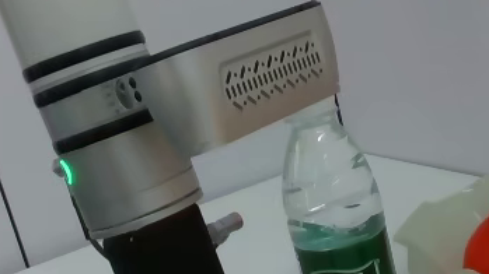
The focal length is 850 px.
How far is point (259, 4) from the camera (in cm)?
100.3
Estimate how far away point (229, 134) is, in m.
0.36
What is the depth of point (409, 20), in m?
0.87
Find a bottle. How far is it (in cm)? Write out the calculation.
Location: (343, 248)
Edges: (295, 250), (385, 231)
Apparent span = √((385 - 295)² + (250 - 231)²) = 92 px
True span ≈ 5.6 cm
Distance = focal length × true span / apparent span = 850 × 5.6 / 92 = 51.7 cm
